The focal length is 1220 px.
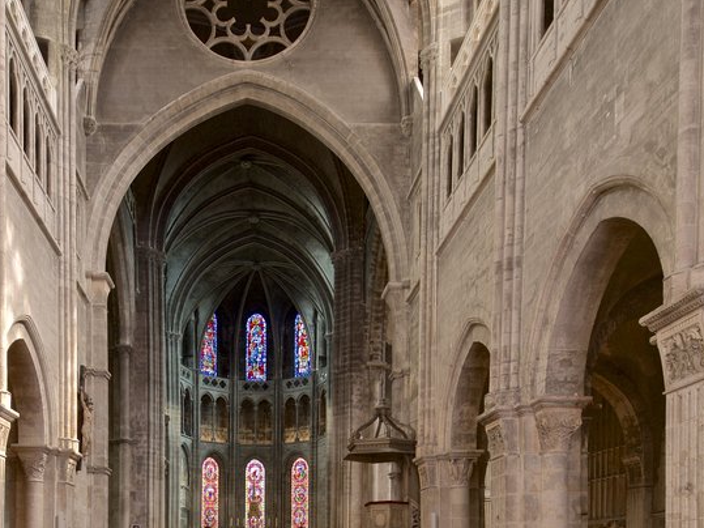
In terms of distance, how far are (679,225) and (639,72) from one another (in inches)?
120

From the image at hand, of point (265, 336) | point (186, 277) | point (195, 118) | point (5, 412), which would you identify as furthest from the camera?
point (265, 336)

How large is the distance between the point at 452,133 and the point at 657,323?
17243 millimetres

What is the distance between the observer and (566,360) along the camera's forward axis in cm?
1953

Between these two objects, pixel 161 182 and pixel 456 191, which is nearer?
pixel 456 191

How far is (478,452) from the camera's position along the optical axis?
28598 millimetres

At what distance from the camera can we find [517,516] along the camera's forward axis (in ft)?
67.8

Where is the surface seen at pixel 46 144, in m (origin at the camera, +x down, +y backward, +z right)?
(-2.94, -29.54, -7.51)

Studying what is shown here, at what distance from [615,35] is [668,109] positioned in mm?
2697

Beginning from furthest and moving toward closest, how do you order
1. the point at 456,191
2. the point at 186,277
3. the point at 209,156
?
1. the point at 186,277
2. the point at 209,156
3. the point at 456,191

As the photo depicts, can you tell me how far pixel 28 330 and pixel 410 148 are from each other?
48.5ft

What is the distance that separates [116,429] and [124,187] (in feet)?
48.0

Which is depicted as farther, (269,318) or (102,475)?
(269,318)

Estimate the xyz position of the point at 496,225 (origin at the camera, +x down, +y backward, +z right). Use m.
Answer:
(-0.69, -22.17, 2.58)

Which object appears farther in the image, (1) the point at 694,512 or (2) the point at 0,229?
(2) the point at 0,229

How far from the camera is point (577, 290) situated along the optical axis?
18.5 metres

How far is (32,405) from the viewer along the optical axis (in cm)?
2741

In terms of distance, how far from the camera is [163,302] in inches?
2063

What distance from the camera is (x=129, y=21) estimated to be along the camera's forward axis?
37.3 metres

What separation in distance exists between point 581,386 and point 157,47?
71.0 ft

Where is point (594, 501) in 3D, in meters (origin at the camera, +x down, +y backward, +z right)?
(6.03, -31.67, 6.15)

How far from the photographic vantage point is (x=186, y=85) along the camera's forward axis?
37.0 m

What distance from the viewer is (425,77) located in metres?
33.8
